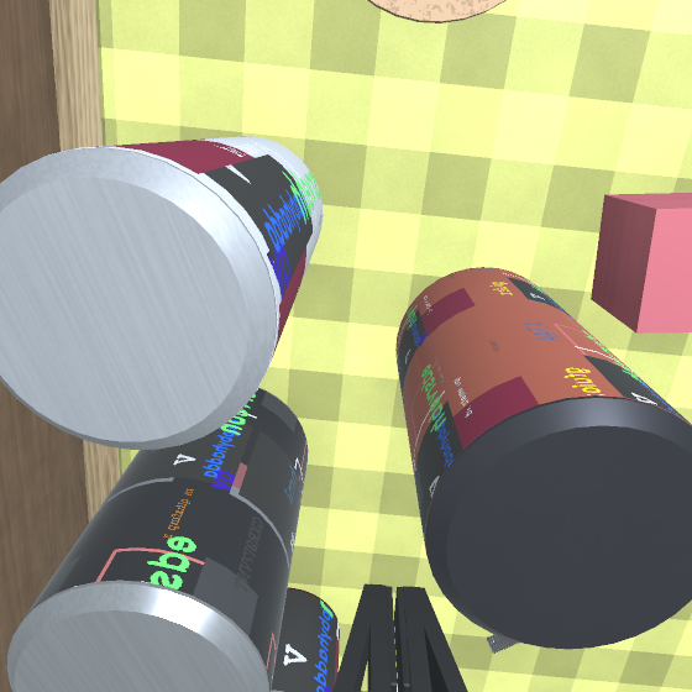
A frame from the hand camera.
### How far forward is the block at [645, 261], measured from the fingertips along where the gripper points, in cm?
9.3

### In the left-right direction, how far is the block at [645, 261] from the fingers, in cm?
right: 8.3

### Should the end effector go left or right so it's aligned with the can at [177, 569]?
left

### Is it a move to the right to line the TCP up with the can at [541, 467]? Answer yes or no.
Yes.

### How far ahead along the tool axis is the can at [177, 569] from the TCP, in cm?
2.0

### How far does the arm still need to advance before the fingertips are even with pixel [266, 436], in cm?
9.4

